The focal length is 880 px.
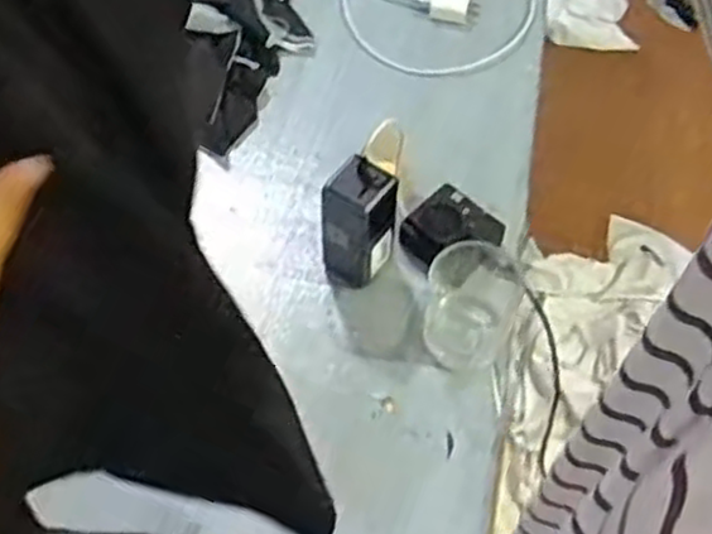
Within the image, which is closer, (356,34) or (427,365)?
(427,365)

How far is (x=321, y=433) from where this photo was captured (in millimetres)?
776

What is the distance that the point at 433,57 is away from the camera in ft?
3.319

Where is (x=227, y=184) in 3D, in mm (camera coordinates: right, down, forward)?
(-136, -87, 914)

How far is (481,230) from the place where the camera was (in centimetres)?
84.6

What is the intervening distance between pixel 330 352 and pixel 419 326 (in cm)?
8.6

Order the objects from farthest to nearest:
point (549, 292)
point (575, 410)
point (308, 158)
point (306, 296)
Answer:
point (549, 292)
point (575, 410)
point (308, 158)
point (306, 296)

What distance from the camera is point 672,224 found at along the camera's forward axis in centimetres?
236.4

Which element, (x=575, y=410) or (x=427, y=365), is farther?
(x=575, y=410)

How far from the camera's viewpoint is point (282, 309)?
0.828 meters

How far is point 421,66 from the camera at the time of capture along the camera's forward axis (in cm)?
100.6

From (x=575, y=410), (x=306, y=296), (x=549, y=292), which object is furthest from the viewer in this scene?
(x=549, y=292)

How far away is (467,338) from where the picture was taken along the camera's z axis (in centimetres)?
81.5

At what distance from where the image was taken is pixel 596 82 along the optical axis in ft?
6.896

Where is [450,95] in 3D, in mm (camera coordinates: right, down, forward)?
(111, -205, 1029)

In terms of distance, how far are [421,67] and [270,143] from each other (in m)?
0.204

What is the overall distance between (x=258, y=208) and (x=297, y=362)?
181 mm

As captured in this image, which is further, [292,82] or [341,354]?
[292,82]

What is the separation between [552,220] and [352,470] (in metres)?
1.795

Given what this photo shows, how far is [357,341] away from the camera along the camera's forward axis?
833 mm

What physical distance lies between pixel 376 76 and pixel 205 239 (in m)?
0.307

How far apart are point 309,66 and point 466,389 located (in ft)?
1.392

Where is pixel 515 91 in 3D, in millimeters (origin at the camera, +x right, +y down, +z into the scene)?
(188, -209, 1031)
